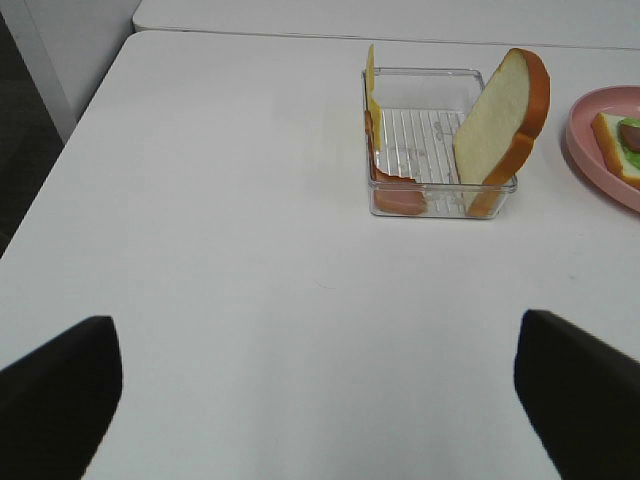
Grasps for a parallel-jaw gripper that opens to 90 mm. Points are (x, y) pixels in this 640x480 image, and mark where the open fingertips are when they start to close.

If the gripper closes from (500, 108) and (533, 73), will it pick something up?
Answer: No

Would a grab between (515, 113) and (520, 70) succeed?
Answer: No

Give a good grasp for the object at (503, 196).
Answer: [[477, 86], [558, 95]]

